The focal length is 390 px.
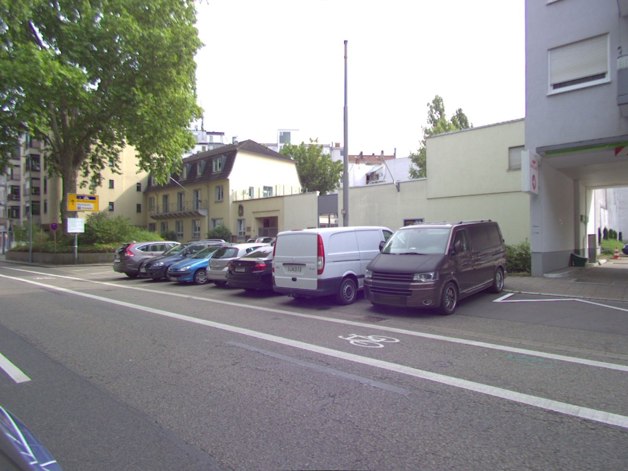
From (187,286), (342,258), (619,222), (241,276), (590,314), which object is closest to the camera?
(590,314)

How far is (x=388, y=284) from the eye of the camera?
315 inches

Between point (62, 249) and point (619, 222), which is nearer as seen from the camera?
point (62, 249)

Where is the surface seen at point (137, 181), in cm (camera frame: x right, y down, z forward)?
(-2247, -670, 5078)

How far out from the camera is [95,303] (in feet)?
33.9

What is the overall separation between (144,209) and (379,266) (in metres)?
49.0

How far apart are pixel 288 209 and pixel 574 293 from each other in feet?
86.3

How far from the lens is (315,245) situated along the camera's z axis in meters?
9.02

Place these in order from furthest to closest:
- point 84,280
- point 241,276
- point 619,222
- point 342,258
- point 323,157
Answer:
1. point 323,157
2. point 619,222
3. point 84,280
4. point 241,276
5. point 342,258

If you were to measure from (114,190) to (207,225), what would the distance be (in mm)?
15351

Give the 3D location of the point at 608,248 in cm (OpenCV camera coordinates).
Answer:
(1911, 82, 2481)

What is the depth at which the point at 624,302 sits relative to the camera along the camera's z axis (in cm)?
820

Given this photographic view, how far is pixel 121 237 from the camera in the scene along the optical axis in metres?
30.5

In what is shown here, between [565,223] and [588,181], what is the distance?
4.03 m

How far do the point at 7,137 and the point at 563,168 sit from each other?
42518 millimetres

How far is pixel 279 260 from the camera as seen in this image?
9795 mm

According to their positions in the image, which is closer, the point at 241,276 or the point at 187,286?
the point at 241,276

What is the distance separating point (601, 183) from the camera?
17814mm

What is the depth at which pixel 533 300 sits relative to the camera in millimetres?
8712

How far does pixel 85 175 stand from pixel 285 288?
38.3 m

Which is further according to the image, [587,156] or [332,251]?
[587,156]

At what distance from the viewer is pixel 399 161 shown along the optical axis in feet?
205

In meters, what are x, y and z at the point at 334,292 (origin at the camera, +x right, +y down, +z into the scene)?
(0.50, 1.30, 9.17)
